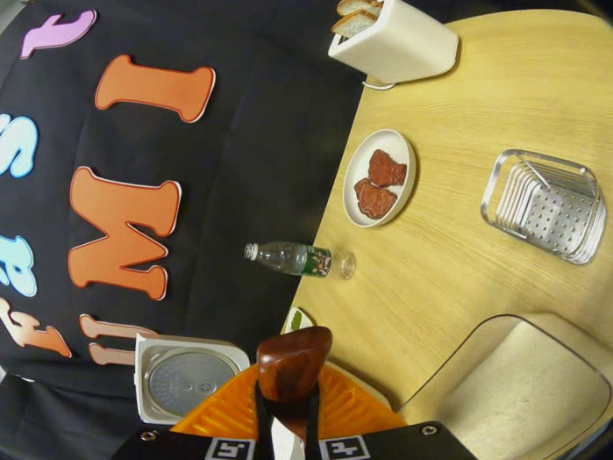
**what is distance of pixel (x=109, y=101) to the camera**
About 48.4 cm

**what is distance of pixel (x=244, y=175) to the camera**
About 66.3 cm

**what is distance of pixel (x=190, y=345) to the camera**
About 42.6 cm

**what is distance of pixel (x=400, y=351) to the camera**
About 38.3 cm

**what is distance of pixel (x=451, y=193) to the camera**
About 35.6 cm

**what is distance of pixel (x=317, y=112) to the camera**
About 66.2 cm

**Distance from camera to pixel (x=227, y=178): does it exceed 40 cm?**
Yes

